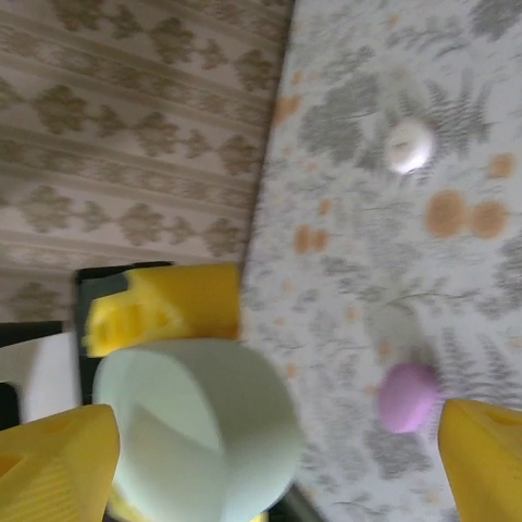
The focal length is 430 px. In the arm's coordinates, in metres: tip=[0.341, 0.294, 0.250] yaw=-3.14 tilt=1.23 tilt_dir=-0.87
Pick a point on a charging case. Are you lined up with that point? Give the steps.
Charging case: at (195, 436)
Going straight down, the gripper lands at: (279, 422)
Gap right in the image ≈ 0.003 m
Gap up in the image ≈ -0.002 m
Image right, in the arm's axes = (cos(yaw), sin(yaw)) = (cos(-3.14), sin(-3.14)) = (-1.000, -0.002)
Image up, in the arm's axes = (-sin(yaw), cos(yaw)) = (0.002, -1.000)
Move = gap right × image right + gap up × image up = 0.003 × (-1.000, -0.002) + (-0.002) × (0.002, -1.000) = (-0.003, 0.002) m
New position = tip + move = (0.341, 0.294) + (-0.003, 0.002) = (0.338, 0.296) m
Distance to move = √((-0.003)² + 0.002²) = 0.004 m
Lined up (within 0.02 m)? 0.004 < 0.02, so yes
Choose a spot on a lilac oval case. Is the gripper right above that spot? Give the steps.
Lilac oval case: at (407, 396)
Going straight down, the gripper lands at: (279, 422)
Gap right in the image ≈ -0.167 m (measured in the arm's xy plane; from this camera angle, the point appears right of the landing spot)
Gap up in the image ≈ 0.017 m
Image right, in the arm's axes = (cos(yaw), sin(yaw)) = (cos(-3.14), sin(-3.14)) = (-1.000, -0.002)
Image up, in the arm's axes = (-sin(yaw), cos(yaw)) = (0.002, -1.000)
Move = gap right × image right + gap up × image up = -0.167 × (-1.000, -0.002) + 0.017 × (0.002, -1.000) = (0.167, -0.017) m
New position = tip + move = (0.341, 0.294) + (0.167, -0.017) = (0.508, 0.277) m
Distance to move = √(0.167² + (-0.017)²) = 0.168 m
Lined up (within 0.02 m)? 0.168 ≥ 0.02, so no
